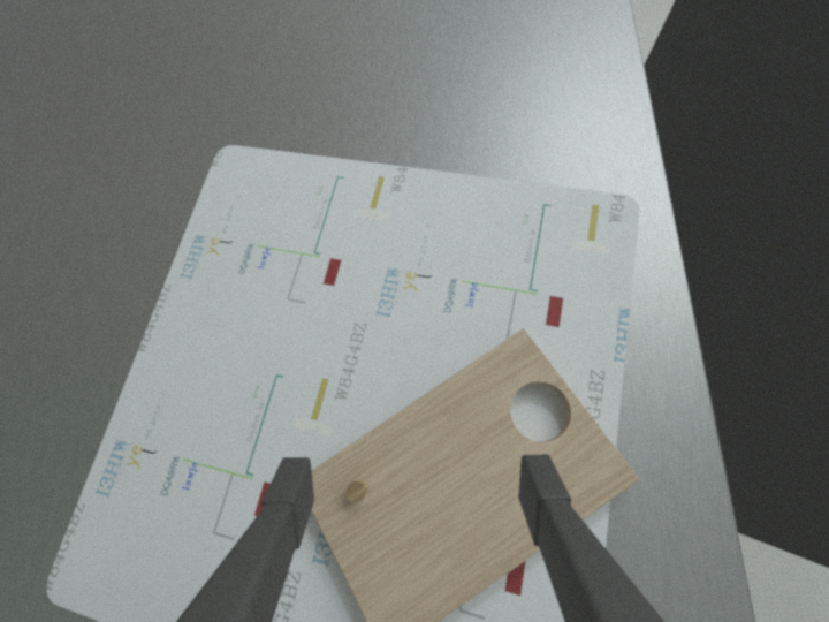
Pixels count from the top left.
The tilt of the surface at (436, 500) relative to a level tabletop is 0°.
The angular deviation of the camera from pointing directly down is 17°.
